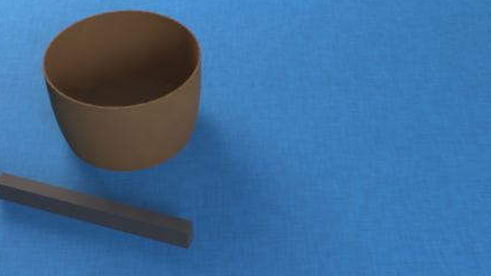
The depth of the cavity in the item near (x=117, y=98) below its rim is 0.081 metres.
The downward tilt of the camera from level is 45 degrees.
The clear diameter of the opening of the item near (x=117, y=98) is 0.144 metres.
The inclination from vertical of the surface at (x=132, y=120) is 1 degree.
